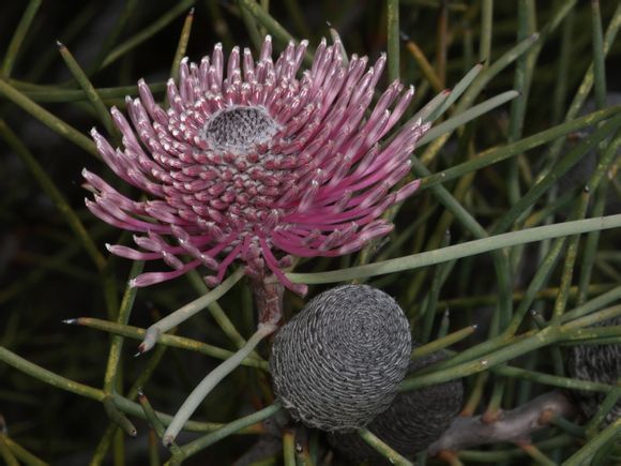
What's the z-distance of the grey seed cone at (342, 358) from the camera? 0.183 metres.
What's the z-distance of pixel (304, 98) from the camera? 0.187 metres.
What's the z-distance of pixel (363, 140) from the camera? 0.183 metres.
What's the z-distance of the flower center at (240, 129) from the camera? 0.181 metres.
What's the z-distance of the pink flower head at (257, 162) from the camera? 0.182 metres.
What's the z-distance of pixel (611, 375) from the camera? 0.214 metres.
